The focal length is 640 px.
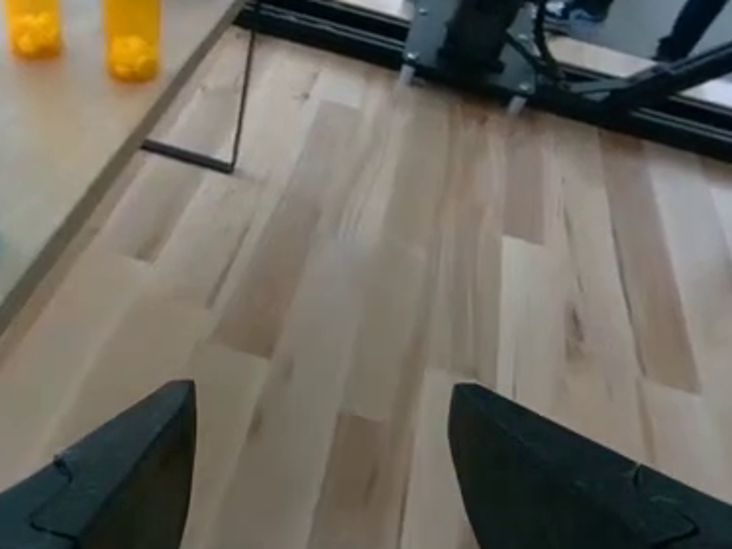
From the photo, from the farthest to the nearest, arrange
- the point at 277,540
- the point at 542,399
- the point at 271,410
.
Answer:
the point at 542,399 → the point at 271,410 → the point at 277,540

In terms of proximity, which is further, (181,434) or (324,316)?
(324,316)

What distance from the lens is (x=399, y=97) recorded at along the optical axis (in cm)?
59.8

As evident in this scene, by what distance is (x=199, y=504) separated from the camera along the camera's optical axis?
28.9 cm

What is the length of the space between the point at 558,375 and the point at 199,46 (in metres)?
0.282

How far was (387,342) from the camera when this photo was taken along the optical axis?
0.392 metres

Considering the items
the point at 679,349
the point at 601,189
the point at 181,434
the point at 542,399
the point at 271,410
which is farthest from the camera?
the point at 601,189

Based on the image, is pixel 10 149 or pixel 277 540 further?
pixel 277 540

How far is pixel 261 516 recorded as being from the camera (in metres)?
0.294

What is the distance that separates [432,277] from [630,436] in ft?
0.499

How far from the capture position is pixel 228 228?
16.74 inches

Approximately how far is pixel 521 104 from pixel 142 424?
590 mm

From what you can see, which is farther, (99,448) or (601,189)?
(601,189)

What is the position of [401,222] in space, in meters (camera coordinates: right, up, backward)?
(0.024, 0.037, -0.474)

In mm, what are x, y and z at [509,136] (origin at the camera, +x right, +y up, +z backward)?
(124, 122, -594)

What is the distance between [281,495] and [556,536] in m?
0.247

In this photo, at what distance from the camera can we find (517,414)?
9.5 cm

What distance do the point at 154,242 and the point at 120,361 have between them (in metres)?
0.097

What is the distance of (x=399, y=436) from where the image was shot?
1.135 feet

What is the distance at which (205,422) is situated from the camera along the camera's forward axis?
1.050 ft

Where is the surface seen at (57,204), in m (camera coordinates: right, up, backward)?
(-0.103, 0.024, -0.201)

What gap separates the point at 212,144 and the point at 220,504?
0.953 ft

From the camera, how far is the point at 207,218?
1.404 ft
